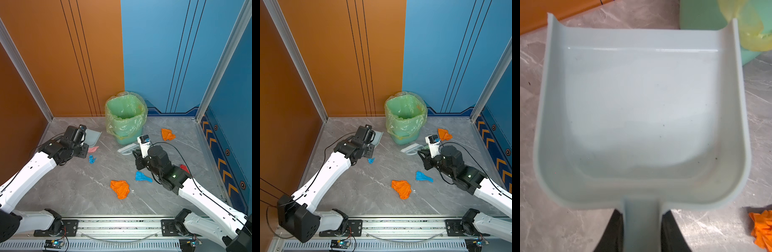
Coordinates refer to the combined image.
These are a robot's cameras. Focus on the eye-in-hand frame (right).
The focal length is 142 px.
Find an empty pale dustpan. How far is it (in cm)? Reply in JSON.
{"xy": [642, 109], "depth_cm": 10.2}
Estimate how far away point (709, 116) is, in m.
0.100
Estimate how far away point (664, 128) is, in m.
0.101
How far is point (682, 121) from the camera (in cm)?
10.1
